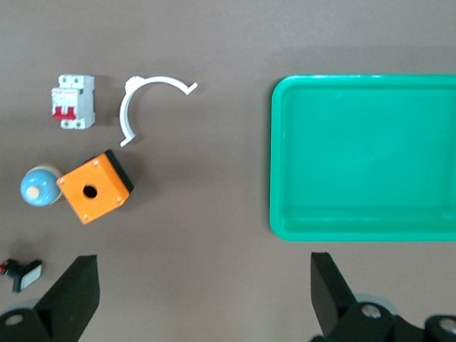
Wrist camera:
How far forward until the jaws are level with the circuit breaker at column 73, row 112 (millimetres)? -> 347 millimetres
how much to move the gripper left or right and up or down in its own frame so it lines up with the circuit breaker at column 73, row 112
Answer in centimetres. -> 20.2 centimetres to the left, 4.2 centimetres up
